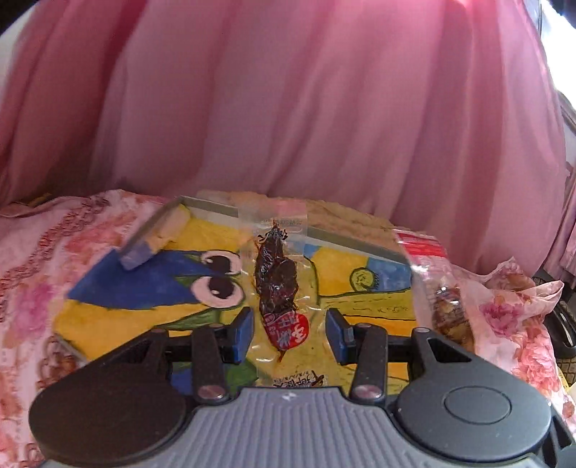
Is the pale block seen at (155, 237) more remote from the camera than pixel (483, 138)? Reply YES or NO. NO
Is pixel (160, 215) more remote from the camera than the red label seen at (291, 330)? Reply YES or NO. YES
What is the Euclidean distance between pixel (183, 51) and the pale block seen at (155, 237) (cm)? Roughly 28.8 centimeters
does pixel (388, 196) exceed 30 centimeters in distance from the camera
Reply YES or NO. YES
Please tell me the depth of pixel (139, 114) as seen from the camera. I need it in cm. Roughly 33.7 centimeters
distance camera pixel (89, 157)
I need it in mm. Roughly 395 millimeters
